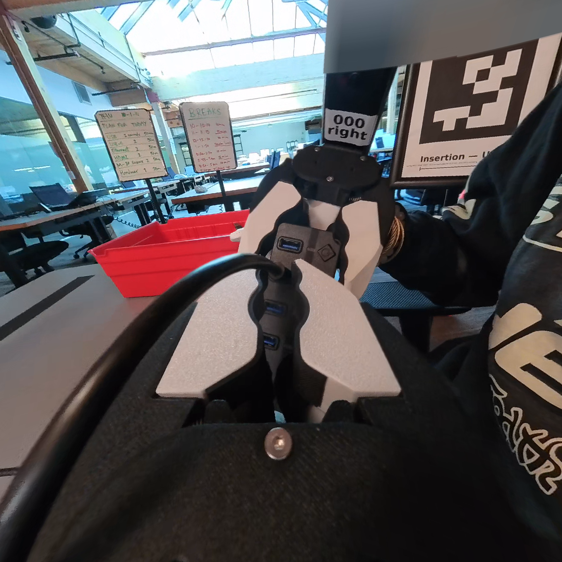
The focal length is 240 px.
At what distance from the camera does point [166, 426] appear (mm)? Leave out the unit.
56

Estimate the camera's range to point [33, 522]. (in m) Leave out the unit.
0.035

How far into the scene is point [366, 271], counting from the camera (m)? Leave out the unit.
0.149

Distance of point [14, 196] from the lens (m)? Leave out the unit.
3.993

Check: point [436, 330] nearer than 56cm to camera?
nope

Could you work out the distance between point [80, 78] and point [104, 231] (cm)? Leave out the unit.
446.6

